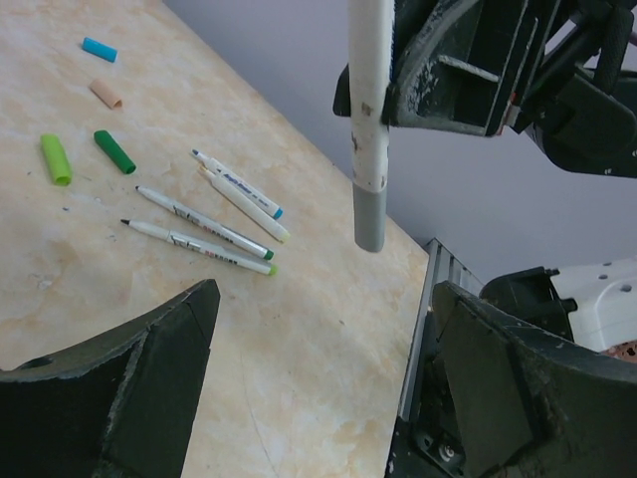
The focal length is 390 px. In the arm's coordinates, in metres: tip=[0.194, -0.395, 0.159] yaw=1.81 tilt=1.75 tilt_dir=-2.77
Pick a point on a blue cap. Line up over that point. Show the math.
Blue cap: pixel (92, 45)
Spot straight below the gripper: (177, 438)
Gap right in the image ≈ -0.215 m
Gap up in the image ≈ 0.325 m
Image right, in the arm's axes = (cos(yaw), sin(yaw)) = (cos(1.81), sin(1.81)) = (-0.237, 0.972)
Image up, in the arm's axes = (-sin(yaw), cos(yaw)) = (-0.972, -0.237)
Move = gap right · image right + gap up · image up = -0.215 · (-0.237, 0.972) + 0.325 · (-0.972, -0.237) = (-0.265, -0.286) m
Target = tip + move = (0.194, -0.395) + (-0.265, -0.286) = (-0.071, -0.681) m
Distance to move = √((-0.265)² + (-0.286)²) = 0.390 m
Already lined up (within 0.02 m)? 0.390 ≥ 0.02, so no
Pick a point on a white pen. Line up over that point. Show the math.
White pen: pixel (180, 239)
Spot straight below the gripper: (177, 438)
Gap right in the image ≈ -0.049 m
Gap up in the image ≈ 0.137 m
Image right, in the arm's axes = (cos(yaw), sin(yaw)) = (cos(1.81), sin(1.81)) = (-0.237, 0.972)
Image up, in the arm's axes = (-sin(yaw), cos(yaw)) = (-0.972, -0.237)
Move = gap right · image right + gap up · image up = -0.049 · (-0.237, 0.972) + 0.137 · (-0.972, -0.237) = (-0.122, -0.080) m
Target = tip + move = (0.194, -0.395) + (-0.122, -0.080) = (0.072, -0.475) m
Distance to move = √((-0.122)² + (-0.080)²) = 0.146 m
Already lined up (within 0.02 m)? 0.146 ≥ 0.02, so no
